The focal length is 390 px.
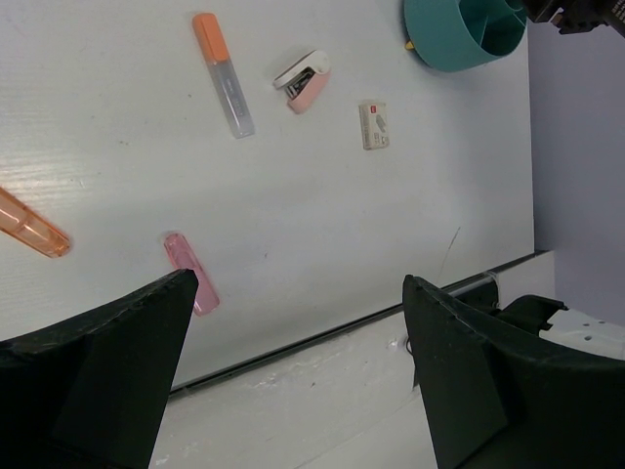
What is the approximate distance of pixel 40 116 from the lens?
30.8 centimetres

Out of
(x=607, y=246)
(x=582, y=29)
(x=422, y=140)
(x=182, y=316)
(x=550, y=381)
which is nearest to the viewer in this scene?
(x=550, y=381)

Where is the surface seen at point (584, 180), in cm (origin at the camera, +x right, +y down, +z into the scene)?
(47.8, -10.2, 66.7)

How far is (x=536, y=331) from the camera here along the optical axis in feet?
1.49

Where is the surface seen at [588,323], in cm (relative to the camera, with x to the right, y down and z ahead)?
(32.0, 9.9, 43.9)

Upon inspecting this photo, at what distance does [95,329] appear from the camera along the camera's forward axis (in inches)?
3.41

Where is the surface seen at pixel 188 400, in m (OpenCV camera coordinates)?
(-0.126, 0.165, 0.387)

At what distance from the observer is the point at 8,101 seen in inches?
11.70

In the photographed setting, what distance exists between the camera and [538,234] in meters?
0.75

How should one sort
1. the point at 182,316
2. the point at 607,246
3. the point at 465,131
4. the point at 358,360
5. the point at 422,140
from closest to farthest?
the point at 182,316 < the point at 358,360 < the point at 422,140 < the point at 465,131 < the point at 607,246

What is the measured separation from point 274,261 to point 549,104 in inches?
23.55

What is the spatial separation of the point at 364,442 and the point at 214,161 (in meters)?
0.42

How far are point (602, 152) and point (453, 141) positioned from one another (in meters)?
0.28

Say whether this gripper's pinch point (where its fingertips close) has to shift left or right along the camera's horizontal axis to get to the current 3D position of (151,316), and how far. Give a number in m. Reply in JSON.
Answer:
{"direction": "left", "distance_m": 0.041}

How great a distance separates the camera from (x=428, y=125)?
0.54 meters

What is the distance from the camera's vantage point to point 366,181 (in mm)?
491

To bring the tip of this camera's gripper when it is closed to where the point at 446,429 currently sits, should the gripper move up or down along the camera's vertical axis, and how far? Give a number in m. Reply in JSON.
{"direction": "down", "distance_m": 0.033}

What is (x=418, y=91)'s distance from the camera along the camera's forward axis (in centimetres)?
52.8

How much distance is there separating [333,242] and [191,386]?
0.22 meters

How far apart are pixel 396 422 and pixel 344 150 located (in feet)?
1.29

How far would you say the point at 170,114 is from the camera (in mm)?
361

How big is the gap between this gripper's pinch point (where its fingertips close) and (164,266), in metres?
0.26

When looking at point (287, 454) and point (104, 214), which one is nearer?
point (104, 214)

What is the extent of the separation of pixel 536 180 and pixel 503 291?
23.8 centimetres

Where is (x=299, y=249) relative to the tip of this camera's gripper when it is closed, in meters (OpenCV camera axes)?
(-0.009, -0.003, 0.297)

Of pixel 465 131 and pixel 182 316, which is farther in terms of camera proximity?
pixel 465 131

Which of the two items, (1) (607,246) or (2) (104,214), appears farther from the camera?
(1) (607,246)
